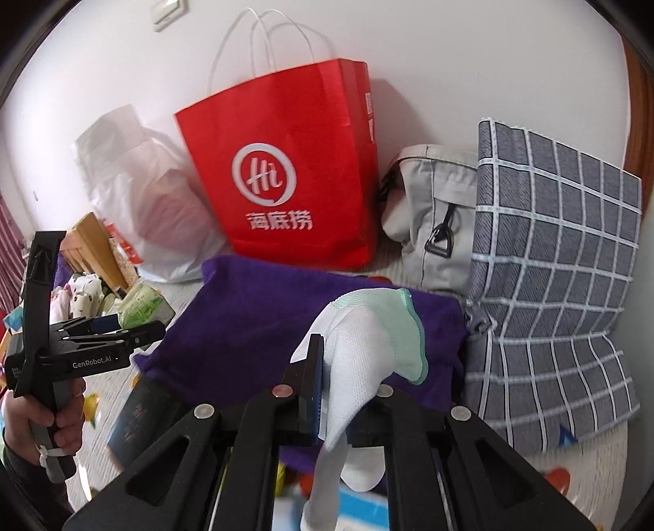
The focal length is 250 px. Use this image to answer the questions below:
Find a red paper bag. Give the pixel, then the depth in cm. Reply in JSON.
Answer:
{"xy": [286, 163], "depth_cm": 25.5}

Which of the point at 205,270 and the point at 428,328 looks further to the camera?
the point at 205,270

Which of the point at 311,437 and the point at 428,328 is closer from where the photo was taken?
the point at 311,437

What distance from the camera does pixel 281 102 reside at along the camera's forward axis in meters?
0.206

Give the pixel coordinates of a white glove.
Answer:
(360, 351)

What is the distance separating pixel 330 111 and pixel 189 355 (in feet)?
1.068

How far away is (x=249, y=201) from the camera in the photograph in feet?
1.009

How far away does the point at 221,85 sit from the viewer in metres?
0.293

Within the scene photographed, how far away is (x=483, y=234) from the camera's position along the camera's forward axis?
0.187 meters

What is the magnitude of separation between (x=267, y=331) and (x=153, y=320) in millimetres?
142

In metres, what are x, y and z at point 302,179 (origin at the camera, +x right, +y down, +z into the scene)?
(-0.034, -0.110, 0.265)

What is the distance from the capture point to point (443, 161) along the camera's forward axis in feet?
0.733

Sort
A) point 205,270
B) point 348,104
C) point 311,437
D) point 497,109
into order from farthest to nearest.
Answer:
point 205,270, point 497,109, point 348,104, point 311,437

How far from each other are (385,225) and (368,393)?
259mm

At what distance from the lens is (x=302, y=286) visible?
0.321 metres

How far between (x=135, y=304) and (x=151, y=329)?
0.121 feet

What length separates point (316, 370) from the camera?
9.0cm

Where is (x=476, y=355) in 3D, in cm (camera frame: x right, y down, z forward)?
(13.2, 7.1, 19.5)

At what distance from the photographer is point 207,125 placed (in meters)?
0.237
